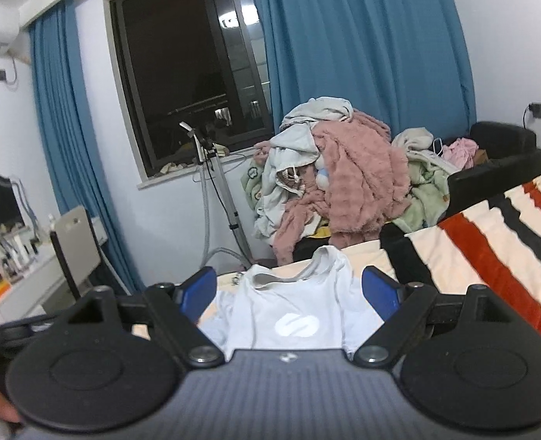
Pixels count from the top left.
Check: the spot at x=316, y=142 nearer than 2.8 m to camera?
yes
Check: the spot at x=214, y=25 nearer than 2.4 m to camera?
yes
Check: the spot at x=317, y=4 nearer than 1 m to camera?
no
Check: the spot at x=123, y=138 nearer than 0.9 m to camera?
no
Check: the spot at x=200, y=72 nearer than 1.3 m to camera?
no
Check: the spot at x=202, y=90 nearer than 0.86 m to camera?
no
depth of the spot at x=110, y=159
Use metres.
1.79
What distance separates the spot at x=214, y=25 from the spot at x=316, y=142? Use metres.
1.16
